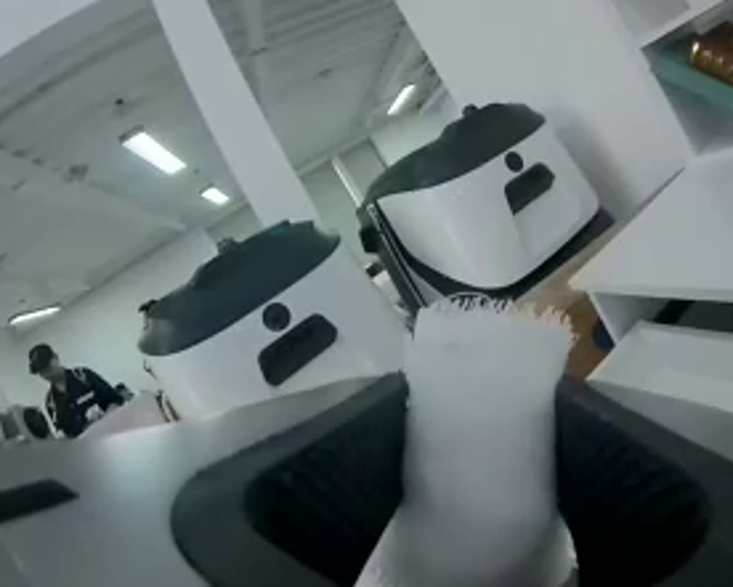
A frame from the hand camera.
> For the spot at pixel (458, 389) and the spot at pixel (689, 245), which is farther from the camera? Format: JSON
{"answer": "spot at pixel (689, 245)"}
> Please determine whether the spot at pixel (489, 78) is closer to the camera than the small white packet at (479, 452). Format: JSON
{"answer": false}
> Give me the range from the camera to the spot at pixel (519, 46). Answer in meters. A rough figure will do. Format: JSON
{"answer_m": 1.05}
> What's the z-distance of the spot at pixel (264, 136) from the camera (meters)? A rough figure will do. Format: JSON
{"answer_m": 1.55}
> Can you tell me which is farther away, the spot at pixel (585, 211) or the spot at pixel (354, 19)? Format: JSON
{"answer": "spot at pixel (354, 19)"}
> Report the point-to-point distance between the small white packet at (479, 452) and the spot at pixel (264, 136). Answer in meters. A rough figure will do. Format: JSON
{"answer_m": 1.65}
